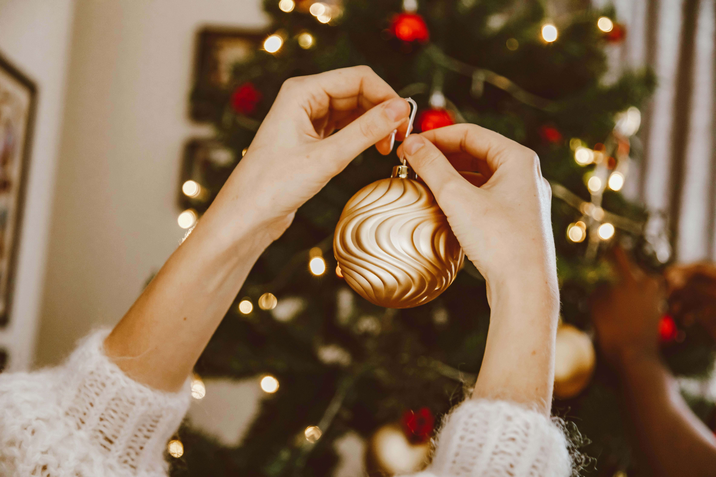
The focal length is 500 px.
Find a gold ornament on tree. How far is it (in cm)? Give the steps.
Location: (396, 241)
Opposite edges: (403, 307), (407, 99)
Span in the image = √((407 - 403)² + (307 - 99)²) = 208 px
Real span ≈ 12.5 cm
Depth = focal length · real span / span in the image = 500 · 12.5 / 208 = 30.0 cm
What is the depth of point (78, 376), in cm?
29.5
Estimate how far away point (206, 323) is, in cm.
32.8
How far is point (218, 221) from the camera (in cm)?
32.1
